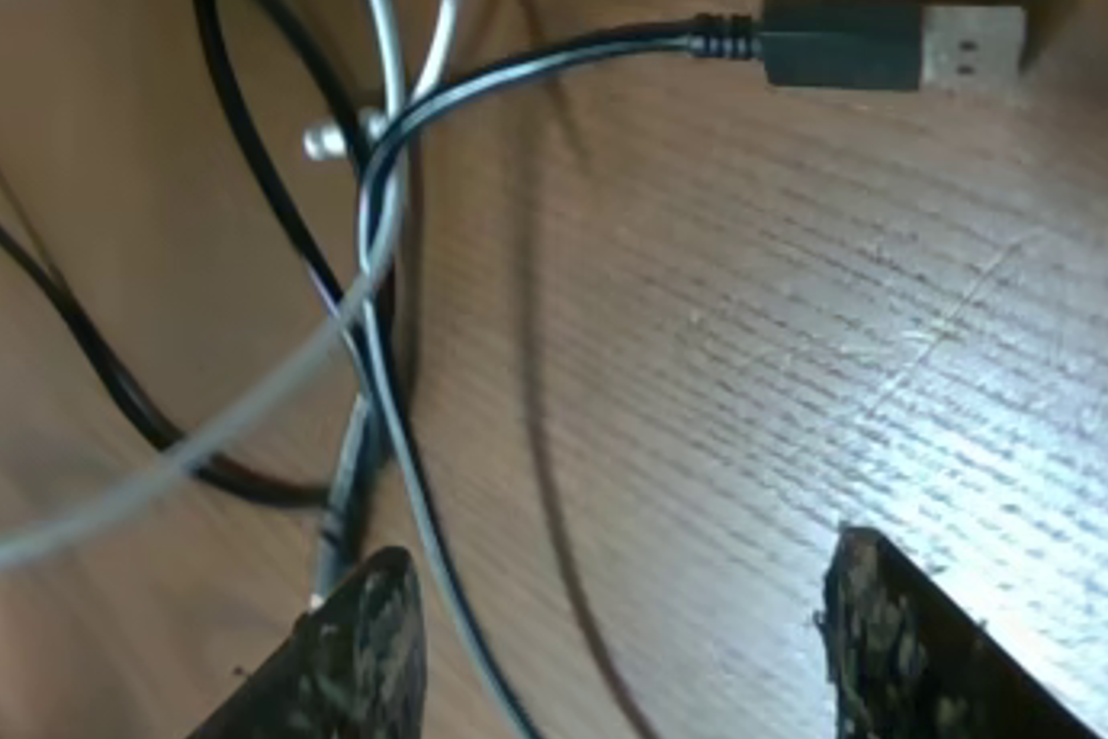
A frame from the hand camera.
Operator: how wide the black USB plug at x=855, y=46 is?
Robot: 0.5 inches
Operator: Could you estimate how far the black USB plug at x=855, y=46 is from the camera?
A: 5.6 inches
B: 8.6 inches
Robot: A
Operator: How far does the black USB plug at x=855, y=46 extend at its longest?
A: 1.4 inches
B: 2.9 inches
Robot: A
